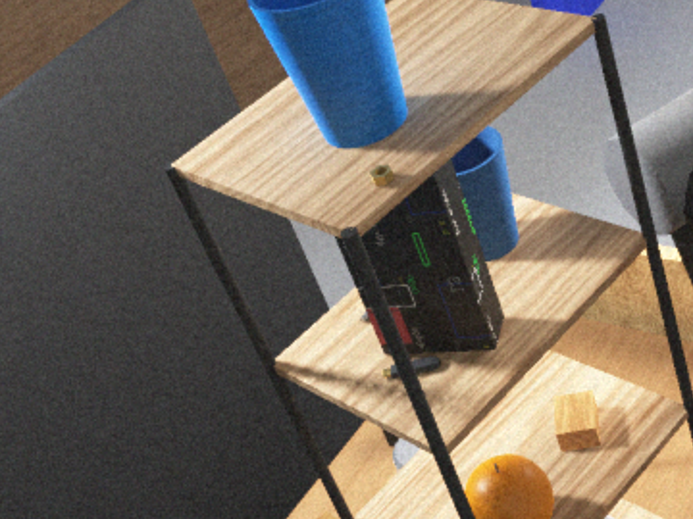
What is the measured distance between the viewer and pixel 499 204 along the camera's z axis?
962 millimetres

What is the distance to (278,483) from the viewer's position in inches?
73.73

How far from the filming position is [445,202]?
2.734 feet

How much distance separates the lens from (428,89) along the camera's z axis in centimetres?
83.9

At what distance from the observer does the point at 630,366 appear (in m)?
1.421

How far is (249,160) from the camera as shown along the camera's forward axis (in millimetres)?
843

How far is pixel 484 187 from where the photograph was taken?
944 mm

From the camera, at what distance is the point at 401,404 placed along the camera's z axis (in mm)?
900

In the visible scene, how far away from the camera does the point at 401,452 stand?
1.265 metres
